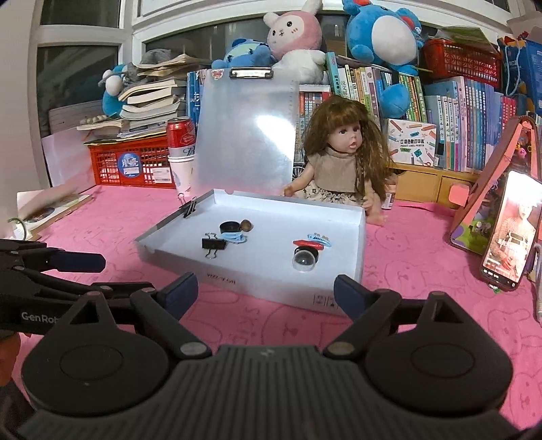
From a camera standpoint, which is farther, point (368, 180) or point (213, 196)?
point (213, 196)

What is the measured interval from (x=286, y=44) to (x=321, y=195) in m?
0.401

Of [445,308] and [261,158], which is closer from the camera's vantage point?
[445,308]

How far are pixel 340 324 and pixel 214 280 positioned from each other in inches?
5.97

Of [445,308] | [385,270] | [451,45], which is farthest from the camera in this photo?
[451,45]

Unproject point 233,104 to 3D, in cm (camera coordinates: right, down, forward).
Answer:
(-7.8, -25.3, 53.0)

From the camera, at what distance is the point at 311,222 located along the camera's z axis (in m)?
0.431

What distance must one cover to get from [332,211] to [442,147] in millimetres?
314

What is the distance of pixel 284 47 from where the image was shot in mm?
544

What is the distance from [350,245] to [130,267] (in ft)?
1.079

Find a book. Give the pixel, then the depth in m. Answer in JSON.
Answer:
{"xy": [51, 206], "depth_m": 0.493}

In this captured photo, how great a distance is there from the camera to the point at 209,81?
52.2 cm

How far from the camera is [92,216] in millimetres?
481

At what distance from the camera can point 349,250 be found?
14.07 inches

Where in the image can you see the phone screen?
[512,230]

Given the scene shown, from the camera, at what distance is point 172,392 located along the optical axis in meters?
0.040

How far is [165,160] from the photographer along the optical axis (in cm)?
61.3

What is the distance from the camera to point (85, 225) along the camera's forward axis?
438mm

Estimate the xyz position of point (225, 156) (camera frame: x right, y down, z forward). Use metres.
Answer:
(-0.095, -0.131, 0.539)
